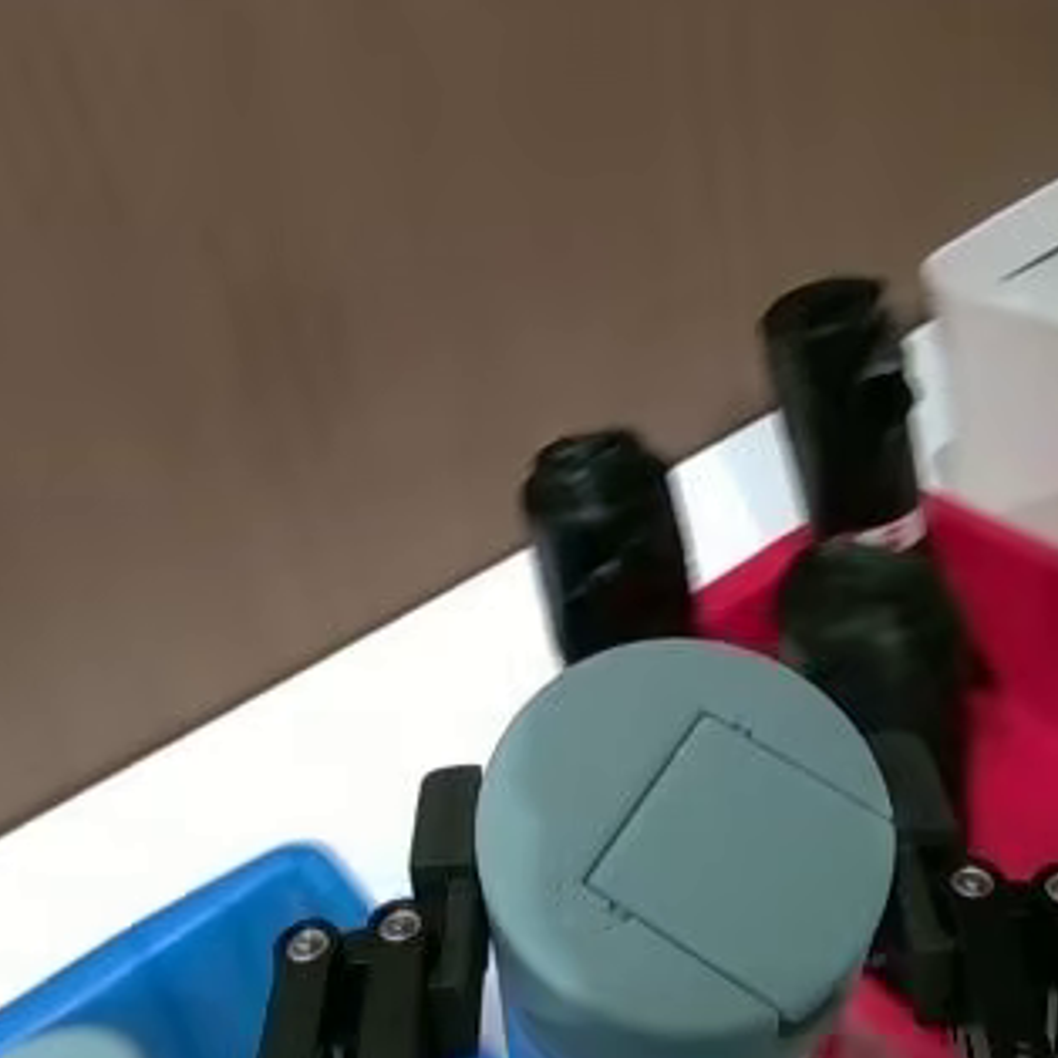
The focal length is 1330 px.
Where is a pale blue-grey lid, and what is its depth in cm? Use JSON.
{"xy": [689, 817], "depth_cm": 15.9}
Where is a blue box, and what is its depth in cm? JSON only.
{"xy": [180, 985], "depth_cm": 34.1}
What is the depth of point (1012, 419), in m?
0.52
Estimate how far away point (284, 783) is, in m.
0.49
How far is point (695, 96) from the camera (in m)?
0.59
